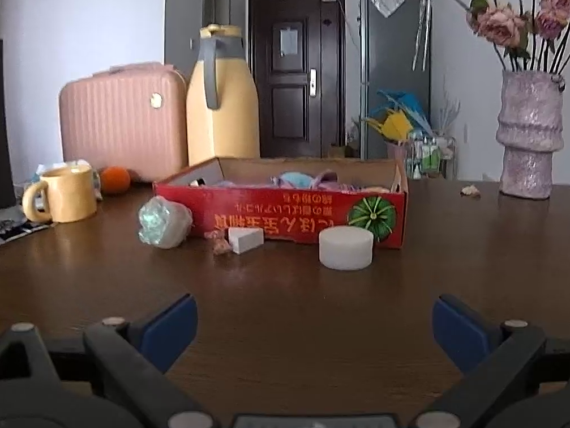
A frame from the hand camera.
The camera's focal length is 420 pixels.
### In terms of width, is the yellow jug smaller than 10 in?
Yep

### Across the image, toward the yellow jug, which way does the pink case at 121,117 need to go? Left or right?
Right

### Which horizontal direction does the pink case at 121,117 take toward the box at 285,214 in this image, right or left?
Right

